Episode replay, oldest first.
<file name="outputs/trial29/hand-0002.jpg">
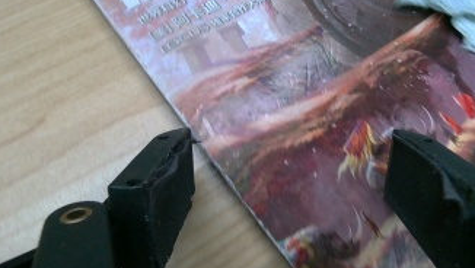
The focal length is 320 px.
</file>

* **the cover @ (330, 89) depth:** 12 centimetres
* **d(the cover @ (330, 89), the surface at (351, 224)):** 5 centimetres
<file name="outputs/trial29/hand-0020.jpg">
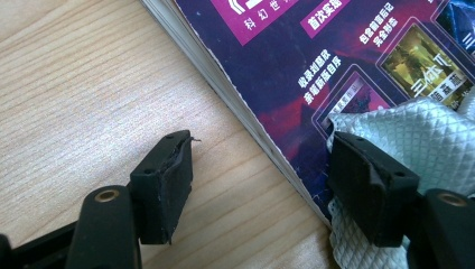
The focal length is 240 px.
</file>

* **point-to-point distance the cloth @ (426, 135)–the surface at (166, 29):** 12 centimetres
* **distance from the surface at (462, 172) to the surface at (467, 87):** 6 centimetres
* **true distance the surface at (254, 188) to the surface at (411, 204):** 6 centimetres
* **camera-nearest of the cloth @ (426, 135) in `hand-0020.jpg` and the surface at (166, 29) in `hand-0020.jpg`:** the cloth @ (426, 135) in `hand-0020.jpg`
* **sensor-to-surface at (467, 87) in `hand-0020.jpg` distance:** 11 centimetres
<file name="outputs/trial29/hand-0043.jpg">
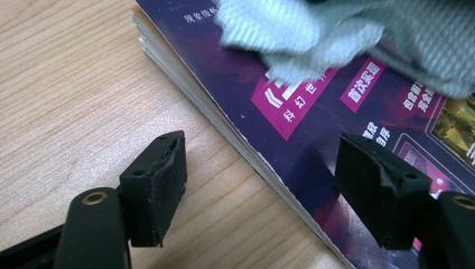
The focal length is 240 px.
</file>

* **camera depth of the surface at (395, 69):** 12 centimetres
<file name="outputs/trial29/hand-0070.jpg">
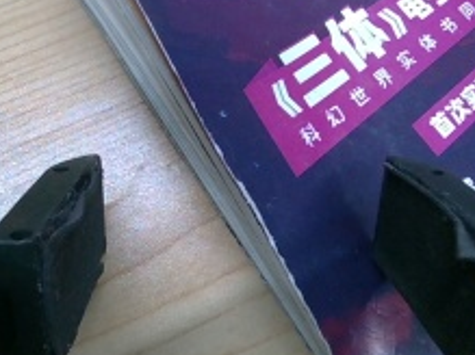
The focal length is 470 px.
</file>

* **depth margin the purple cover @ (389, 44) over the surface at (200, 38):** 3 centimetres
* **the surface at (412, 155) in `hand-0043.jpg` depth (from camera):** 11 centimetres
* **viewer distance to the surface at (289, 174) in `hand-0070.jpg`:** 11 centimetres
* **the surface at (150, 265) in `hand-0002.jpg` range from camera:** 7 centimetres
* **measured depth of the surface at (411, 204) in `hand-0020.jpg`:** 6 centimetres
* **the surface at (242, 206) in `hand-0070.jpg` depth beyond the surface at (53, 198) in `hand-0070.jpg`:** 3 centimetres
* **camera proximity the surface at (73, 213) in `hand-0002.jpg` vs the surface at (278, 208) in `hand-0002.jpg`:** the surface at (73, 213) in `hand-0002.jpg`
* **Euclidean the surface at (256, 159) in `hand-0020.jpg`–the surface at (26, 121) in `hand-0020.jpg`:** 10 centimetres
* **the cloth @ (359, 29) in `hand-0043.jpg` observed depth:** 10 centimetres
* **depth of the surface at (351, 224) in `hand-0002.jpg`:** 10 centimetres
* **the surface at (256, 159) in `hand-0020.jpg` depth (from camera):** 11 centimetres
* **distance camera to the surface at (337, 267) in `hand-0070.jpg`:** 10 centimetres
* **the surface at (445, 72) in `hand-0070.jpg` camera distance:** 13 centimetres
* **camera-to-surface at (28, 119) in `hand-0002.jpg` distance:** 12 centimetres
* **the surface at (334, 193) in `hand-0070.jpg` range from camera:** 10 centimetres
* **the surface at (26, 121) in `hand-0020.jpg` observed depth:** 10 centimetres
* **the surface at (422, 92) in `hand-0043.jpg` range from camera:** 12 centimetres
